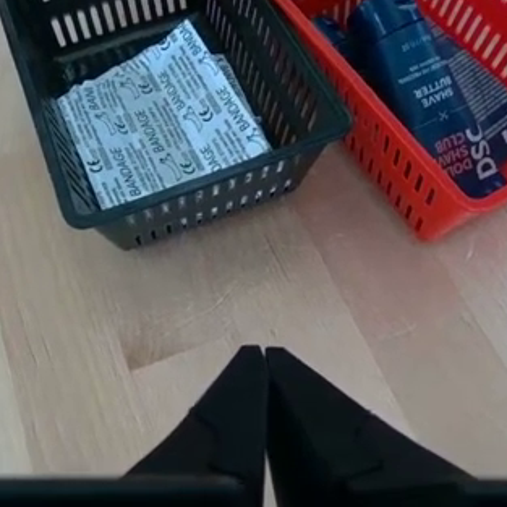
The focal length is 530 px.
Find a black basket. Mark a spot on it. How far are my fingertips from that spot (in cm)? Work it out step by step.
Where the fingertips would meet: at (268, 370), depth: about 10.9 cm
Black basket: at (81, 31), depth: about 27.7 cm
Forward = object depth - fingertip depth = 27.7 - 10.9 = 16.8 cm
Right of the fingertips: about -8.3 cm
Down from the fingertips: about -15.1 cm
Distance = sqrt(forward^2 + right^2 + down^2) = sqrt(16.8^2 + (-8.3)^2 + (-15.1)^2) = 24.1 cm
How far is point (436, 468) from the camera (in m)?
0.061
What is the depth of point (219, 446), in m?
0.065
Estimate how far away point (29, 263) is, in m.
0.237
